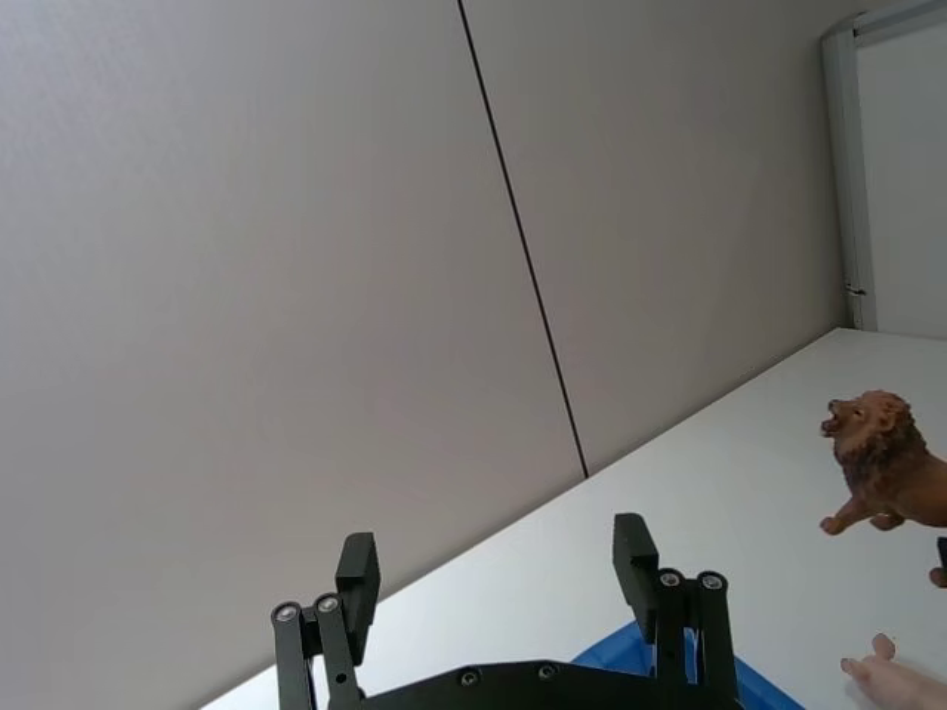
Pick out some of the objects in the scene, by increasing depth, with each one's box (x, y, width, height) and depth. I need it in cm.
brown lion figurine: [821, 390, 126, 145]; 24.5 cm
blue plastic tray: [574, 623, 229, 87]; 31.9 cm
whiteboard: [826, 1, 121, 338]; 61.1 cm

